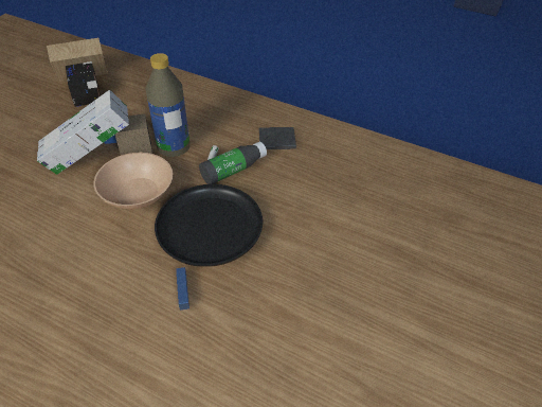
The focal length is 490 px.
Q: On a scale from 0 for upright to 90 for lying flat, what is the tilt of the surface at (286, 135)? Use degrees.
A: Roughly 90°
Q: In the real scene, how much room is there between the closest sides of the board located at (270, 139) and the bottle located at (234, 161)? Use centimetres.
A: Roughly 1.4 cm
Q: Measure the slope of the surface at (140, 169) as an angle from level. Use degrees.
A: Roughly 46°
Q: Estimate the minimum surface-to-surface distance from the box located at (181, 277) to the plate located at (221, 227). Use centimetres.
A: Roughly 0.6 cm
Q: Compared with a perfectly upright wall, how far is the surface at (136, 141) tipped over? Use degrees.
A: Roughly 0°
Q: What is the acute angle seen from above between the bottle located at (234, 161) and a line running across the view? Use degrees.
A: Roughly 35°
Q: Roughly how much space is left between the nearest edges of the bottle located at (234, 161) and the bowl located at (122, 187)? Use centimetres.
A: Roughly 5.2 cm
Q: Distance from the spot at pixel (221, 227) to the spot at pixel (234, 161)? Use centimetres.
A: Roughly 13.7 cm
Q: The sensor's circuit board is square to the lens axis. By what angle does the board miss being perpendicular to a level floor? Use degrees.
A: Roughly 46°
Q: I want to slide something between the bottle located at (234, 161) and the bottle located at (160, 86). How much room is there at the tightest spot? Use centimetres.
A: Roughly 7.5 cm
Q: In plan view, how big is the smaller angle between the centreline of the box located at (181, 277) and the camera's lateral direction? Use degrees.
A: Roughly 79°
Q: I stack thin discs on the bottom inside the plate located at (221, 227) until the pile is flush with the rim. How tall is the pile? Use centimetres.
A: Roughly 1.6 cm
